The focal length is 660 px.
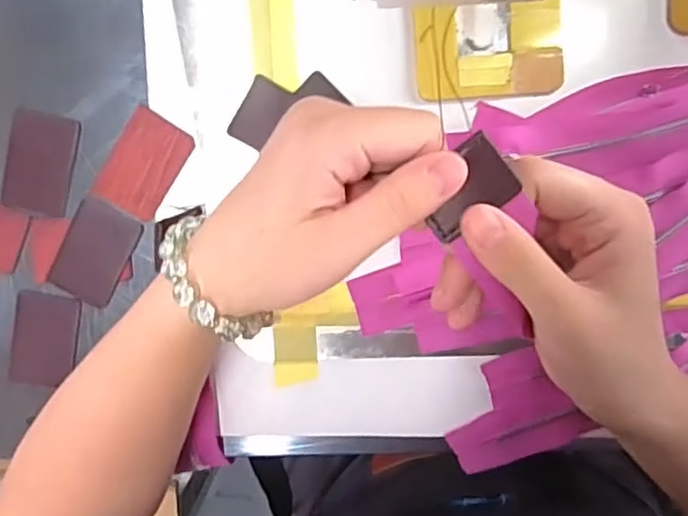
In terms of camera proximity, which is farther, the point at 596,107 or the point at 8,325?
the point at 8,325

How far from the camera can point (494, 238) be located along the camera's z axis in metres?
0.228

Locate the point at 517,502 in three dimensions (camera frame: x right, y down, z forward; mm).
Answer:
(107, 151, 404)

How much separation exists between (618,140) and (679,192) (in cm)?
4.0

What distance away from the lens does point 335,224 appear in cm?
22.7

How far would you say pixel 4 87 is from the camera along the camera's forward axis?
0.344 m

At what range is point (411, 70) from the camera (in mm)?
330

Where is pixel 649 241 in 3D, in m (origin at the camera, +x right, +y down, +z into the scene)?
(0.114, -0.006, 0.244)

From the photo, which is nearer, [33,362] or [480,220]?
[480,220]

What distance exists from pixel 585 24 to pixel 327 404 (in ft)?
0.771

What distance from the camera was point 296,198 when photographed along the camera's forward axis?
8.96 inches

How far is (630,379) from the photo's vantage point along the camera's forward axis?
24.9 cm

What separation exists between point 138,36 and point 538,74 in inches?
7.95

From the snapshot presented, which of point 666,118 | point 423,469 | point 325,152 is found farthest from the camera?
point 423,469

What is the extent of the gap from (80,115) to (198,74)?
2.69 inches

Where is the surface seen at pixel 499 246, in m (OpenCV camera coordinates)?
(0.054, -0.004, 0.229)

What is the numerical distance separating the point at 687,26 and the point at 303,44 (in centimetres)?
18.9

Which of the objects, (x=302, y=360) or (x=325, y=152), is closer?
(x=325, y=152)

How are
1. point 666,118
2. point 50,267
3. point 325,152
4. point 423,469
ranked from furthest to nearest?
point 423,469 → point 50,267 → point 666,118 → point 325,152

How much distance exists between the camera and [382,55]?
1.086 ft

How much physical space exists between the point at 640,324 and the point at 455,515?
0.615 ft

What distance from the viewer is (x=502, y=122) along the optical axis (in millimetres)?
331

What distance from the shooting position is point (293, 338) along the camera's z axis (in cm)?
35.6
